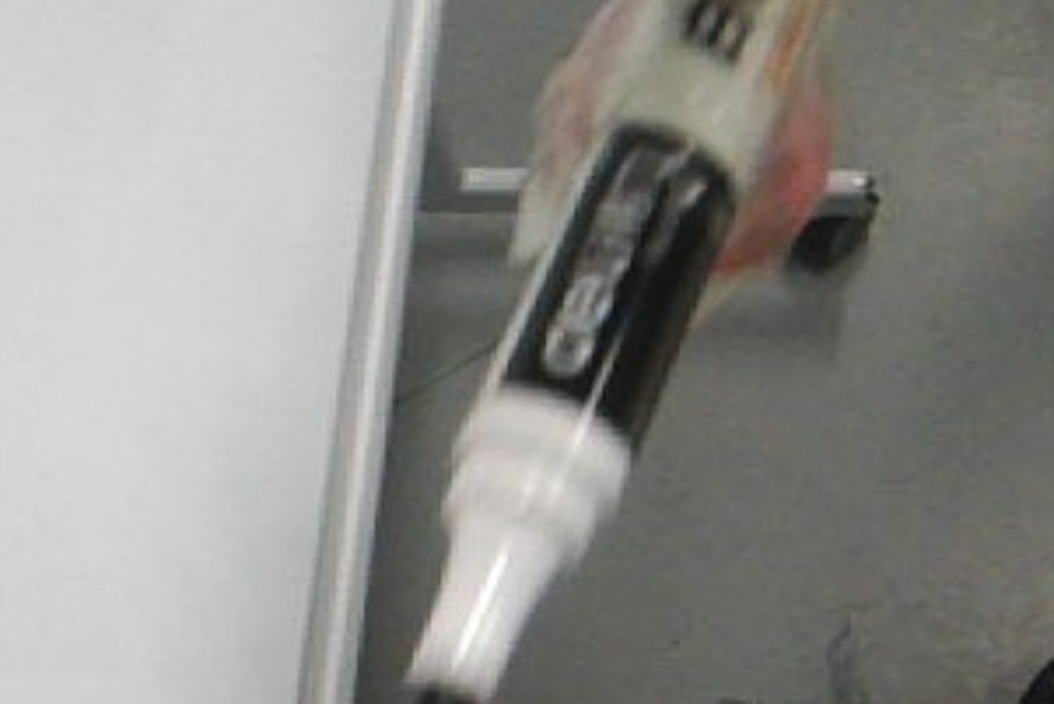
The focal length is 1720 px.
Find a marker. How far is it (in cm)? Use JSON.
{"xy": [716, 50], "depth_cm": 15.6}
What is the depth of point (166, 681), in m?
0.40
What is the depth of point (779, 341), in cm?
108.5
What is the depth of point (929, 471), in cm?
105.0
